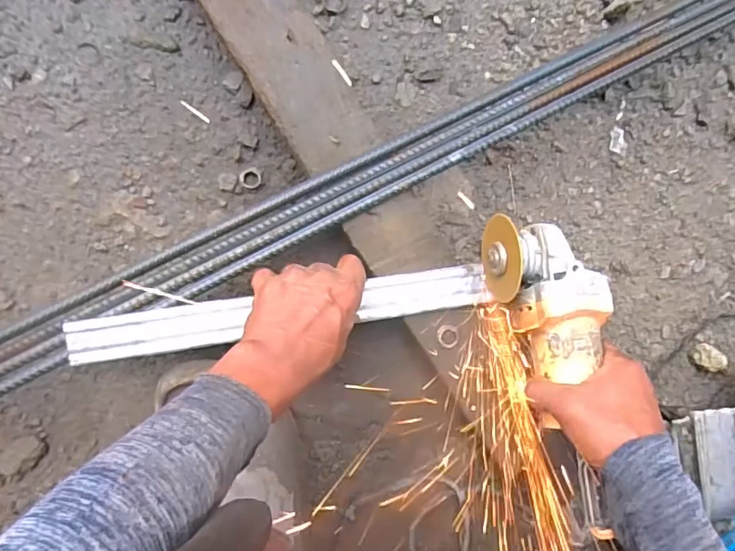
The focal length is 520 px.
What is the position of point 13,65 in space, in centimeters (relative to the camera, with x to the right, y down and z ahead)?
(-32.3, -19.1, 48.6)

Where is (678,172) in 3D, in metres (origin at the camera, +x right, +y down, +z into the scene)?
(0.345, -0.114, 0.571)

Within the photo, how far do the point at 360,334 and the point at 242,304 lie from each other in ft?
0.407

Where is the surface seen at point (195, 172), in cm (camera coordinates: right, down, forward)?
(-16.8, -10.0, 51.5)

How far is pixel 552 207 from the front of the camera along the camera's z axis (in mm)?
560

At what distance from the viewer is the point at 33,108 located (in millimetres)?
494

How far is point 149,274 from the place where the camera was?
0.442 meters

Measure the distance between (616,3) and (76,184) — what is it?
1.868 ft

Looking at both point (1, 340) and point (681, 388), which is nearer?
point (1, 340)

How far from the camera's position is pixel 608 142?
0.560 metres

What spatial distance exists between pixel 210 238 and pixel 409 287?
0.179 metres

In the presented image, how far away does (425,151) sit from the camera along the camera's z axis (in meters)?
0.470

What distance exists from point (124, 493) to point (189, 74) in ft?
1.296

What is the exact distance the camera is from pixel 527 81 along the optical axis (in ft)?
1.572

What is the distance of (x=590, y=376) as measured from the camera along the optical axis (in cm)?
41.6

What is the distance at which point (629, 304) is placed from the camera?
0.578 m

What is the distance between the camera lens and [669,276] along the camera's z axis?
57.9 cm

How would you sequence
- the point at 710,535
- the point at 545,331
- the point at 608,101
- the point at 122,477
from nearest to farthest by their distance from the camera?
1. the point at 122,477
2. the point at 710,535
3. the point at 545,331
4. the point at 608,101

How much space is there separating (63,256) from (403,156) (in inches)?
13.29

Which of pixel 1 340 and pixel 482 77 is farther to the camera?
pixel 482 77

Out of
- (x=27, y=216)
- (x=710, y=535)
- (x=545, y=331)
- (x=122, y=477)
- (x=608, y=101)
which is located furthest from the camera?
(x=608, y=101)

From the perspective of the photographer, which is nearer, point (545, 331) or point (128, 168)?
point (545, 331)

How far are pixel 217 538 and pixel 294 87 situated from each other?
354mm
